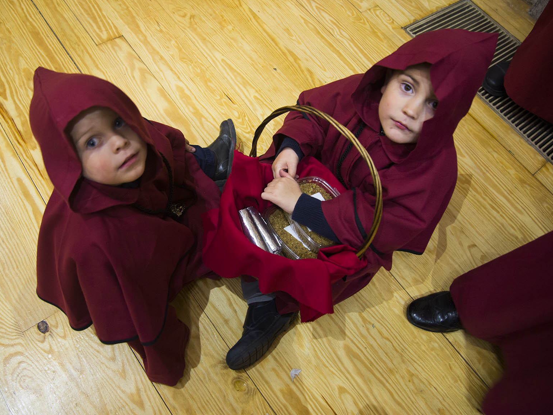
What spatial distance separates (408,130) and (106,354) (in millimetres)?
911

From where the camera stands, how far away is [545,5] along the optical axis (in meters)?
1.54

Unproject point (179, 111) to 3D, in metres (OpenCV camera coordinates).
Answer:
(-0.32, -0.32, 1.31)

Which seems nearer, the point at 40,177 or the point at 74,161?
the point at 74,161

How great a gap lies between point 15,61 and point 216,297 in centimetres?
106

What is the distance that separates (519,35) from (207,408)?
1.73 m

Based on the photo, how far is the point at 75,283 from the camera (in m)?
0.79

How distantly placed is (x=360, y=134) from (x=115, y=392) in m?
0.87

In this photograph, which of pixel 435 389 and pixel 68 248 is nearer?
pixel 68 248

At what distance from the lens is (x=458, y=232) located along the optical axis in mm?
1200

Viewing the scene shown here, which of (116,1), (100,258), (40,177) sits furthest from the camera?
(116,1)

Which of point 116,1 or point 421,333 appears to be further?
point 116,1

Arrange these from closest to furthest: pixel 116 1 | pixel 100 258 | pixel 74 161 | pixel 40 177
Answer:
pixel 74 161
pixel 100 258
pixel 40 177
pixel 116 1

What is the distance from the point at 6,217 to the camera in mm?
1135

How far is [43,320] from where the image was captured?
104cm

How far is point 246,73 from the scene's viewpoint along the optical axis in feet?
4.54

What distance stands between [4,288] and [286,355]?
2.54ft

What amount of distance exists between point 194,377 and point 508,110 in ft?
4.44

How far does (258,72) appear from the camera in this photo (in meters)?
1.39

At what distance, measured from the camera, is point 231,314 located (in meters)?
1.08

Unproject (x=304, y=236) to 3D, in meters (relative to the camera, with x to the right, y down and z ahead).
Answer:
(0.06, 0.07, 0.90)

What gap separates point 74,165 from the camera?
620mm

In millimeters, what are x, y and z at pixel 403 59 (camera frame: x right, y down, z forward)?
(239, -278, 734)
